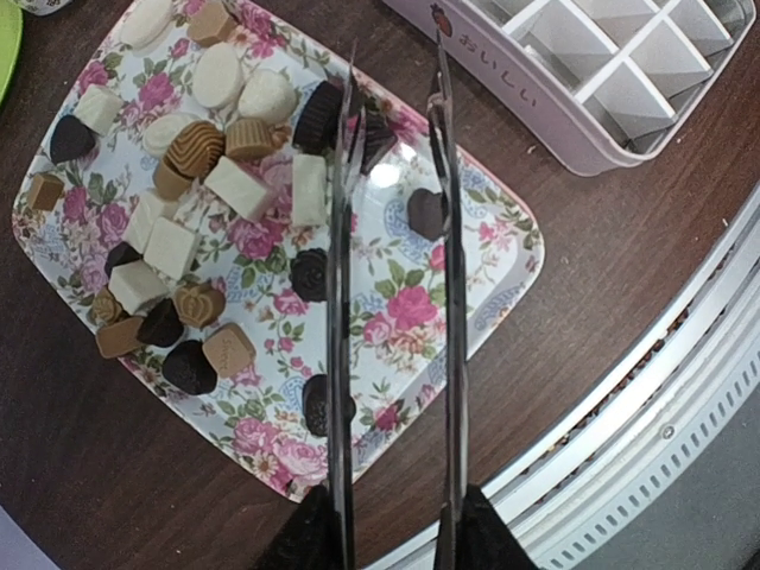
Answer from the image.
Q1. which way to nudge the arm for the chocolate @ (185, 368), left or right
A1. left

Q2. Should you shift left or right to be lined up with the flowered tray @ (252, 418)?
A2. left

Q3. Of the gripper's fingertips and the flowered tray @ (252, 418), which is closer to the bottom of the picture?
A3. the gripper's fingertips

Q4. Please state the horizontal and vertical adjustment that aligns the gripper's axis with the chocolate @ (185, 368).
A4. left by 117 mm; down by 34 mm

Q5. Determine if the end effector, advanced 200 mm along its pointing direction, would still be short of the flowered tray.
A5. nope

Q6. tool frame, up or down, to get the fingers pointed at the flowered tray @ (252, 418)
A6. down

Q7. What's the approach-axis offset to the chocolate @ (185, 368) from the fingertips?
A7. 104 mm

